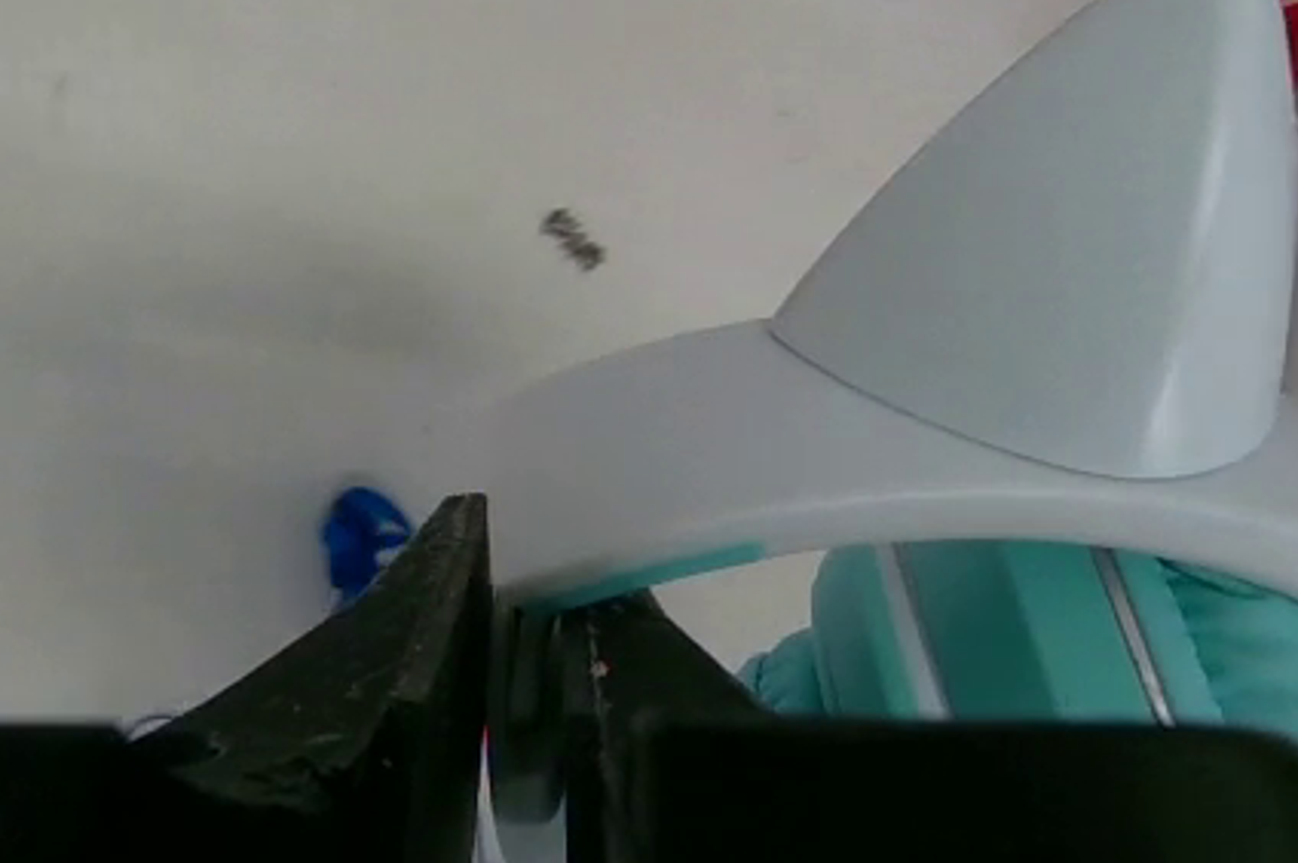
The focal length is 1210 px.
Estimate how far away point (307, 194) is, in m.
0.36
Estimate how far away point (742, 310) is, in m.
0.48
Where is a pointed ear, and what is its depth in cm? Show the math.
Position in the image: (1060, 289)
Edge pixels: (980, 94), (1275, 404)
Size in the image = sqrt((1275 - 980)^2 + (404 - 94)^2) = 428 px
True size: about 3.9 cm
Distance = focal length * true size / size in the image = 1210 * 3.9 / 428 = 11.0 cm
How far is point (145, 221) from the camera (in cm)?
33.6
